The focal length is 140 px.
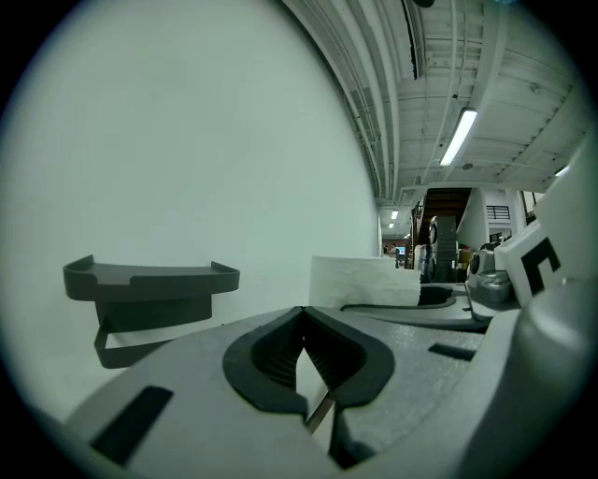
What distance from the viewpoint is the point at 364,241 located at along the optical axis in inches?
62.57

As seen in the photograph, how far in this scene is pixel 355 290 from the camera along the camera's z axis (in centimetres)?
10.3

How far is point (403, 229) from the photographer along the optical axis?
16.601 ft

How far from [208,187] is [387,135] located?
2.24 meters

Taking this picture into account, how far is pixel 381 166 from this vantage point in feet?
6.91

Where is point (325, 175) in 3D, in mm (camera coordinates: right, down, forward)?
(112, -280, 584)

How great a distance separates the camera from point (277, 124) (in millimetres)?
314

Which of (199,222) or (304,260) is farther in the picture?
(304,260)

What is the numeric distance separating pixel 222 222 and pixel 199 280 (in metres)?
0.14

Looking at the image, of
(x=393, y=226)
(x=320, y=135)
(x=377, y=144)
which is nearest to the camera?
(x=320, y=135)

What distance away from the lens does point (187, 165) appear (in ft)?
0.53

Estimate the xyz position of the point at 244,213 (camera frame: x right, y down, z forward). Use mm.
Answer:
(-107, -48, 257)

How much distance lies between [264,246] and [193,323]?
199mm

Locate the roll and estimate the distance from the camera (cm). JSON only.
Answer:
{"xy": [364, 280], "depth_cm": 10.3}

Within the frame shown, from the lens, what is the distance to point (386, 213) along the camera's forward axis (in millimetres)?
4413

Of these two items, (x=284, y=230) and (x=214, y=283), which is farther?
(x=284, y=230)

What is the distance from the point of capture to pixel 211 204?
202 millimetres

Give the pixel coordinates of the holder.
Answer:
[150,298]

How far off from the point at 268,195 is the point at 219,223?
0.13 meters
